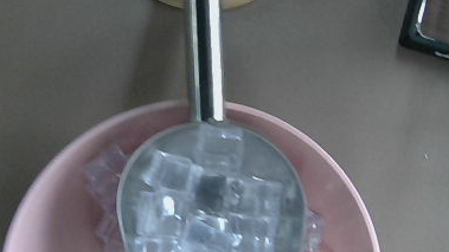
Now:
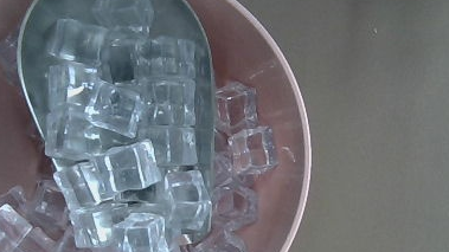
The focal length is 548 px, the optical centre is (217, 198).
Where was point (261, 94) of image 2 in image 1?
[328, 221]
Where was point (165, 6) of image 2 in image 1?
[257, 148]
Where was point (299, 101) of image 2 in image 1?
[375, 249]
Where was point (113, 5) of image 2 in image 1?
[212, 146]
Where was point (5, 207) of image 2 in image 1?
out of view
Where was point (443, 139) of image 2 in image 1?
out of view
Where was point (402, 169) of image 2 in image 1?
out of view
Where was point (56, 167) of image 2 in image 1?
out of view
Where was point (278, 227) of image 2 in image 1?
out of view
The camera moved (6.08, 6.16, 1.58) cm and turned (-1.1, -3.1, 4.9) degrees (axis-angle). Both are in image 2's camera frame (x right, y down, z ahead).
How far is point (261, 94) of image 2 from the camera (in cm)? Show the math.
Match in image 1: (328, 221)
Lens distortion: small
Without the rotation = (328, 221) rotated by (1.1, 3.1, -4.9) degrees = (360, 200)
Shift in y = 200 - 94 = 106 px
Pixels from centre = 200 - 198 = 2 px
Depth = (focal length × move down - pixels from centre × move ahead) / shift = (548 × 6.16 - 2 × 1.58) / 106 = (3375.68 - 3.16) / 106 = 3372.52 / 106 = 31.8 cm
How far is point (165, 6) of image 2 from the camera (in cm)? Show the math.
Match in image 1: (257, 148)
Lens distortion: small
Without the rotation = (257, 148) rotated by (1.1, 3.1, -4.9) degrees = (282, 133)
Shift in y = 133 - 6 = 127 px
Pixels from centre = 133 - 198 = -65 px
Depth = (focal length × move down - pixels from centre × move ahead) / shift = (548 × 6.16 - (-65) × 1.58) / 127 = (3375.68 - (-102.7)) / 127 = 3478.38 / 127 = 27.4 cm
